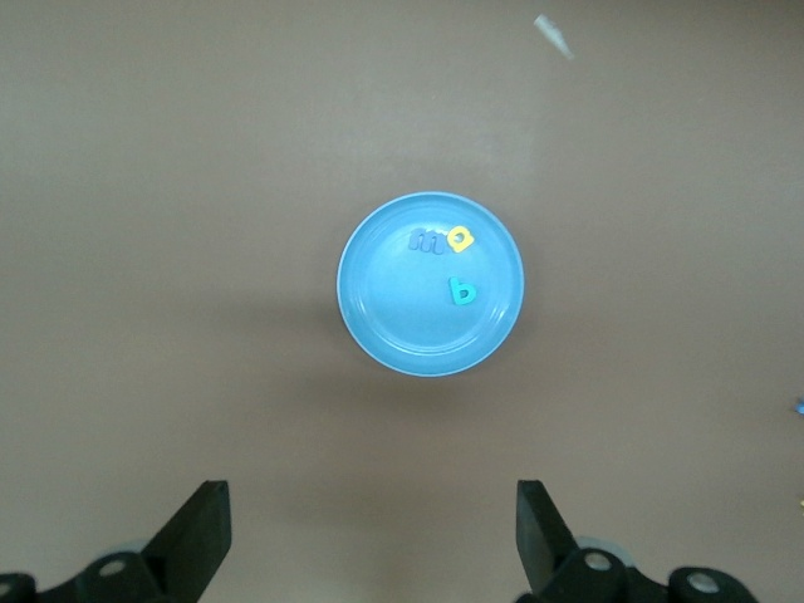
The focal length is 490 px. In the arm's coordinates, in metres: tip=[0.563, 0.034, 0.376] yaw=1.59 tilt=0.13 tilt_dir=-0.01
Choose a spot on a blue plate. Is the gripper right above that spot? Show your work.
Blue plate: pixel (391, 315)
Spot straight below the gripper: (397, 290)
Gap right in the image ≈ -0.007 m
Gap up in the image ≈ -0.028 m
Image right, in the arm's axes = (cos(yaw), sin(yaw)) = (cos(1.59), sin(1.59)) = (-0.019, 1.000)
Image up, in the arm's axes = (-sin(yaw), cos(yaw)) = (-1.000, -0.019)
Move = gap right * image right + gap up * image up = -0.007 * (-0.019, 1.000) + (-0.028) * (-1.000, -0.019) = (0.028, -0.006) m
Target = tip + move = (0.563, 0.034) + (0.028, -0.006) = (0.591, 0.028) m
Distance to move = sqrt(0.028^2 + (-0.006)^2) = 0.029 m
Lined up (within 0.02 m)? 0.029 >= 0.02, so no
